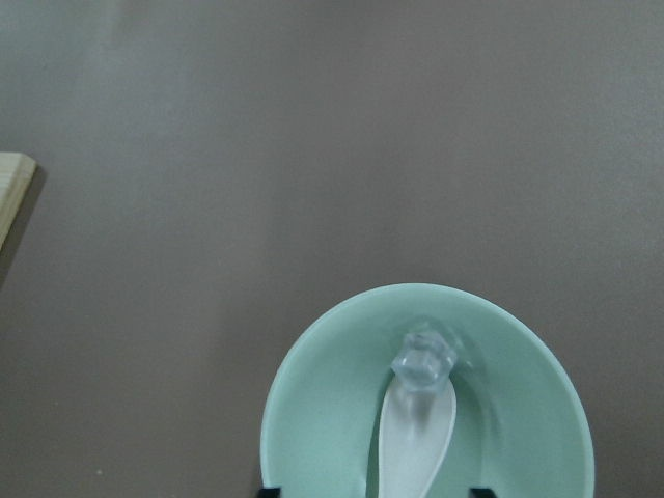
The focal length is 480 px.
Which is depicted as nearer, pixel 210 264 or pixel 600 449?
pixel 600 449

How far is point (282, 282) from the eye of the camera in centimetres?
30.1

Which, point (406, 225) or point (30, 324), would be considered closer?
point (406, 225)

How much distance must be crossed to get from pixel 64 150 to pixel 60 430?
0.735 feet

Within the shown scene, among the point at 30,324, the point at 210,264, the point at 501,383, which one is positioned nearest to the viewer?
the point at 501,383

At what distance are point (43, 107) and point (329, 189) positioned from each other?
294 mm

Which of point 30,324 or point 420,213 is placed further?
point 30,324

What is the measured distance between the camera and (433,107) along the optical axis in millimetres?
316

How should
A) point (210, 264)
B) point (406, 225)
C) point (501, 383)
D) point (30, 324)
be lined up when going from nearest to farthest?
point (501, 383) < point (406, 225) < point (210, 264) < point (30, 324)

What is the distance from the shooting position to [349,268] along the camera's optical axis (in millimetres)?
293

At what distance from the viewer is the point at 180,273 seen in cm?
32.5

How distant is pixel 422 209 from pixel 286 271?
0.305ft

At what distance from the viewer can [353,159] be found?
319 millimetres

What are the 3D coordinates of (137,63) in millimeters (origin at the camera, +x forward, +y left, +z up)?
(413, 169, 159)

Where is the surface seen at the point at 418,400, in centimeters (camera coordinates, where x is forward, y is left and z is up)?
(24.6, -4.4, -7.9)

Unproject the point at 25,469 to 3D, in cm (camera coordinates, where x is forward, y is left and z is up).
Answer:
(30.5, 19.7, -14.2)

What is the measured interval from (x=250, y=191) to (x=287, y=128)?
0.054m

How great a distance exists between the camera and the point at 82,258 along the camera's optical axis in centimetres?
35.4

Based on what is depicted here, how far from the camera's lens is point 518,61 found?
311 mm

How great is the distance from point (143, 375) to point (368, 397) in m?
0.150

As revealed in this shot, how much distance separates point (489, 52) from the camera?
319 millimetres

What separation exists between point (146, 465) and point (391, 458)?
0.487 feet

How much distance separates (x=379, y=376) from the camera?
0.822 ft
